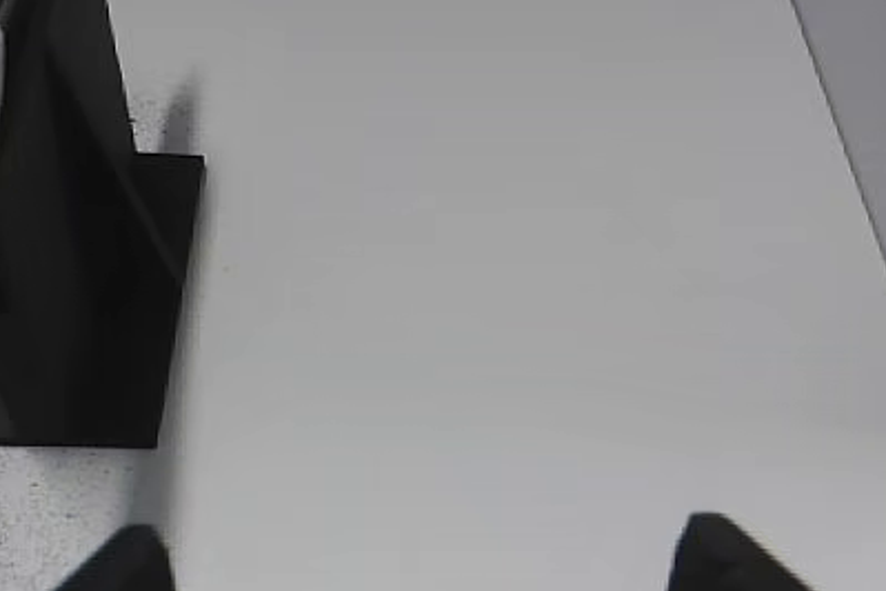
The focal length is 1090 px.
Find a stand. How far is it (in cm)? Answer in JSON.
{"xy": [58, 287], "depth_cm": 37.5}
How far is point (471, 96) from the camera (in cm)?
53.3
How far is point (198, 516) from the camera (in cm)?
38.5
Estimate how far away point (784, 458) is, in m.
0.416
